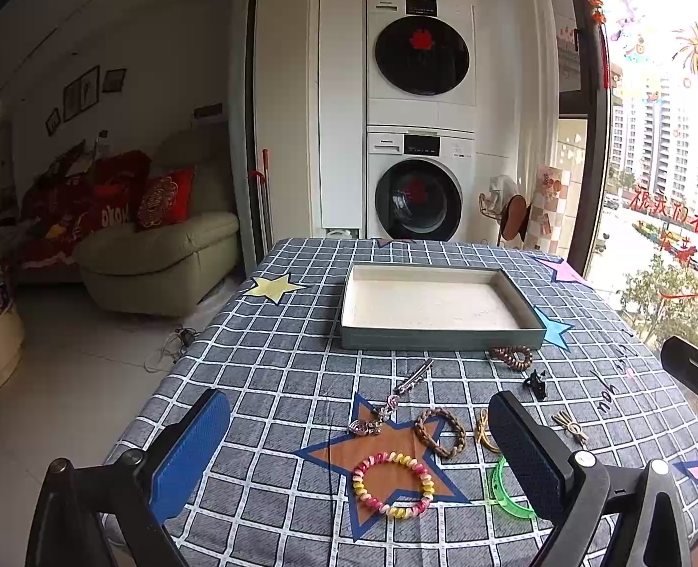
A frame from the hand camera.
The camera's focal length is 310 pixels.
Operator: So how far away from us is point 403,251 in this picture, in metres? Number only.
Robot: 0.717
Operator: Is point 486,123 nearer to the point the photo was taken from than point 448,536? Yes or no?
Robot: No
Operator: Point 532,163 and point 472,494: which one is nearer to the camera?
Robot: point 472,494
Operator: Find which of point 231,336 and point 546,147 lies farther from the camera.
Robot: point 546,147
